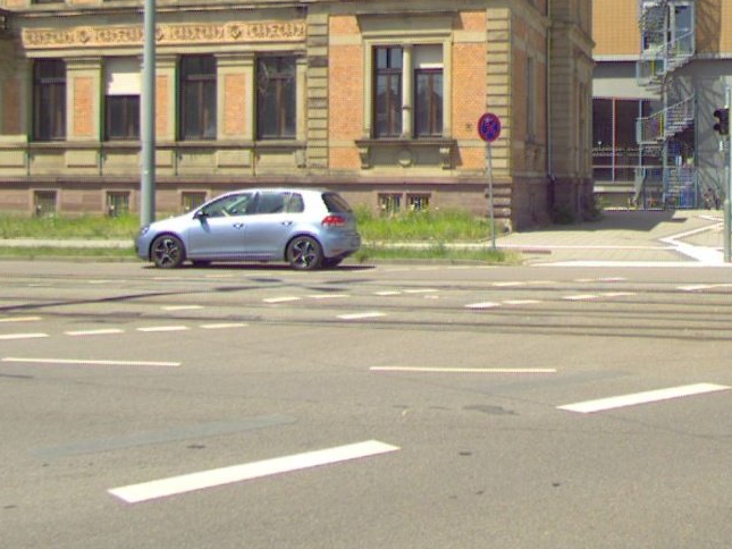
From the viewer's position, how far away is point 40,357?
9.45 metres

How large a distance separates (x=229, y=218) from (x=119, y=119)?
16.7m

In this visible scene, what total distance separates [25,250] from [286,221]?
817 centimetres

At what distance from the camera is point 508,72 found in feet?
101

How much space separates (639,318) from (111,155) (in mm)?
26191

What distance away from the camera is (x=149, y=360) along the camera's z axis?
9.24 meters

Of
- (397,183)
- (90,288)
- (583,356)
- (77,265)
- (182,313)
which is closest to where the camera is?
(583,356)

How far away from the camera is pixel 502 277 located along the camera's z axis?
1788cm

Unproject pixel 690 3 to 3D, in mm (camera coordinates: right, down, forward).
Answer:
(16475, -13181, 55385)

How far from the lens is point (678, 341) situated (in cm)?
1045

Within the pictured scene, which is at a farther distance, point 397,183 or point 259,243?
point 397,183

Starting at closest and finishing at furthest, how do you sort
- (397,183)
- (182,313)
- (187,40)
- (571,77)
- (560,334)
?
1. (560,334)
2. (182,313)
3. (397,183)
4. (187,40)
5. (571,77)

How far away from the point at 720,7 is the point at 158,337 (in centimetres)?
5017

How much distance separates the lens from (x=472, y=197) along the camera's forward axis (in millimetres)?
31293

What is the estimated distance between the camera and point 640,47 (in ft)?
185

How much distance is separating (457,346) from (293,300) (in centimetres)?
466

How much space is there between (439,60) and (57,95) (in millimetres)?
13197

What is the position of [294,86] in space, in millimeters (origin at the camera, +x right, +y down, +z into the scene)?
(-2120, -5388, 33431)

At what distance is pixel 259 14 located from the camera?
111ft

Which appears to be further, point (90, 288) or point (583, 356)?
point (90, 288)

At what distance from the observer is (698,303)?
538 inches

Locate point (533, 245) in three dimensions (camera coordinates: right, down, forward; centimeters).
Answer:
(389, -63, 2594)

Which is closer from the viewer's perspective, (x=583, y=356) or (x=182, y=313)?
(x=583, y=356)
